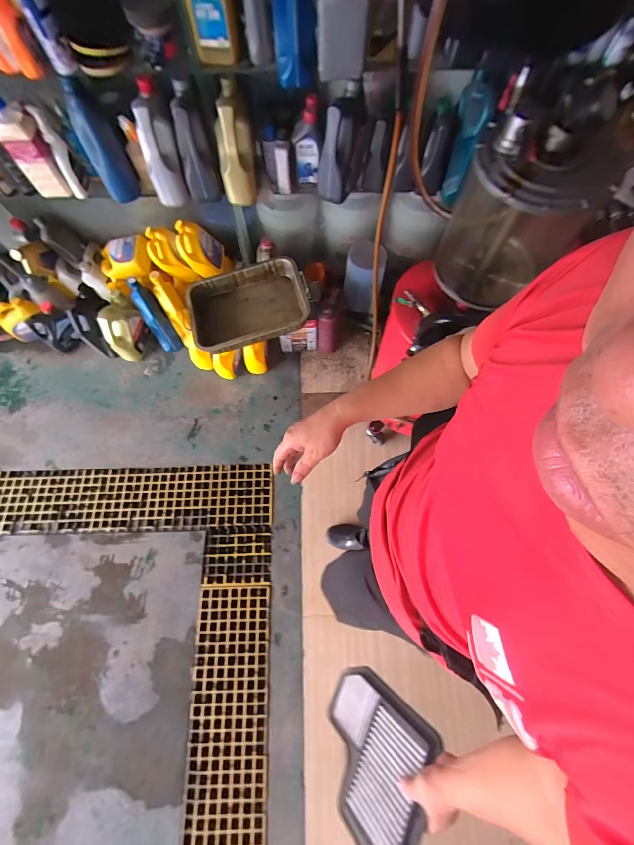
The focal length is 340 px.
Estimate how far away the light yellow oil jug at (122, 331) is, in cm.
157.0
